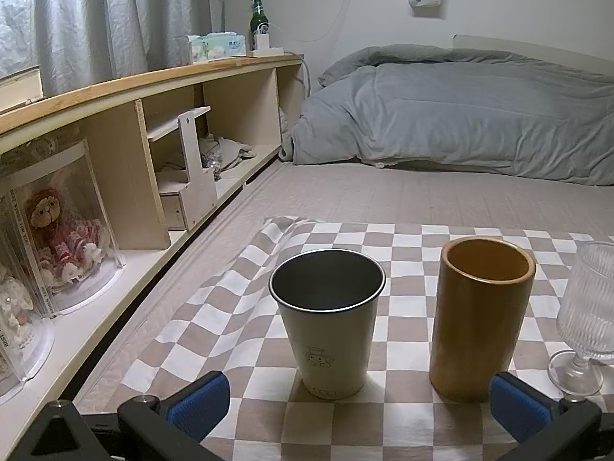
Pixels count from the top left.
[request] If the robot shifts sideways to the camera's right, does it go toward or away from the brown cup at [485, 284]?
[reply] toward
[request] Suppose the arm on whichever side of the frame is closer handles the brown cup. Is that the right-side arm?
[reply] yes
